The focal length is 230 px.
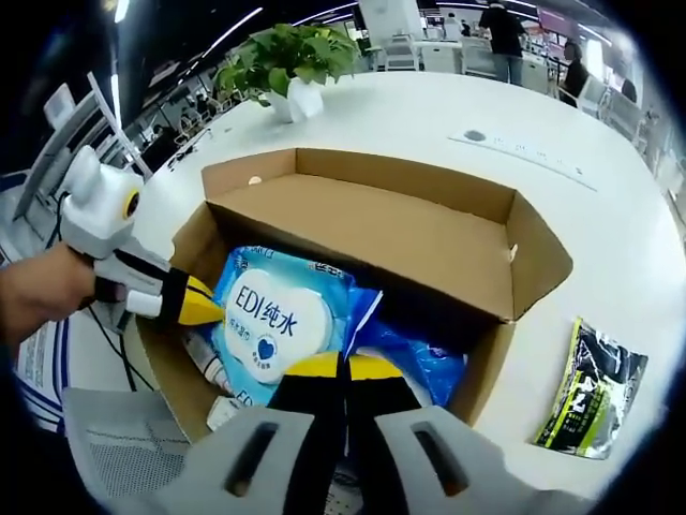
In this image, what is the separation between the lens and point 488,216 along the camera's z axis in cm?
19.4

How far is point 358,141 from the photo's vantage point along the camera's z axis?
37.8cm

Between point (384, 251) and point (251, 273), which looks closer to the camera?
point (384, 251)

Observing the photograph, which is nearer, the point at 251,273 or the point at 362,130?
the point at 251,273

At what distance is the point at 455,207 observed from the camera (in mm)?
214

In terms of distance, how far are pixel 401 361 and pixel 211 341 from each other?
171mm

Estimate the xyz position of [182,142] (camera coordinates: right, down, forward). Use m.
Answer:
(-3.831, -2.653, 3.875)

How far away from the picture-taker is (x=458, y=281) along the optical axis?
0.104 meters

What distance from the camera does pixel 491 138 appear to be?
0.295m

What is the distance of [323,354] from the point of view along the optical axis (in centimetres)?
10.5

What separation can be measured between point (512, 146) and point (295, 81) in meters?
0.504

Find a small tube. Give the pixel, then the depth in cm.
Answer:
[204, 359], 17.1 cm

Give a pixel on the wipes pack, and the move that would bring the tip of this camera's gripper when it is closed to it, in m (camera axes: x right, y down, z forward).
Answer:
(273, 322), offset (-0.057, -0.010, 0.011)

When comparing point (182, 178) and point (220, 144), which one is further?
point (220, 144)

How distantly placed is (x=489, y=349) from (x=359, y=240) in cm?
9.7

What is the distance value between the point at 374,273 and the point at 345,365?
51 millimetres

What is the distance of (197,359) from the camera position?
0.567ft

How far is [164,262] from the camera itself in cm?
17.2

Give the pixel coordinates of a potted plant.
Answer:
(284, 59)

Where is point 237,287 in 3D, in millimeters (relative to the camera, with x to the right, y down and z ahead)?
(-89, 28, 172)
